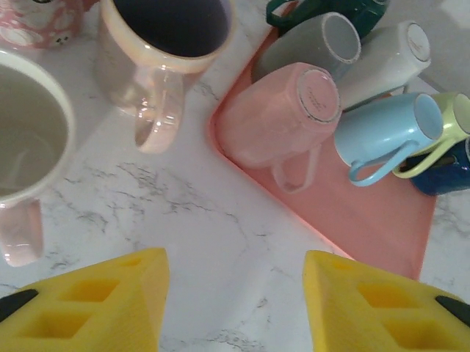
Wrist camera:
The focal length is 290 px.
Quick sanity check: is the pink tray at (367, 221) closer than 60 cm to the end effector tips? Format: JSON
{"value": true}

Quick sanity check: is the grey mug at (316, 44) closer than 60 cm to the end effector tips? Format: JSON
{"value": true}

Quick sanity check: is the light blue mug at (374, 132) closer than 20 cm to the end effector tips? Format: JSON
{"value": false}

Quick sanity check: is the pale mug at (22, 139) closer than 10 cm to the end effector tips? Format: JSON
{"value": false}

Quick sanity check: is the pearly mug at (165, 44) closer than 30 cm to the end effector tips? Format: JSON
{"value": true}

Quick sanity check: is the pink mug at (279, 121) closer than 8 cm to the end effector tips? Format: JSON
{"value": false}

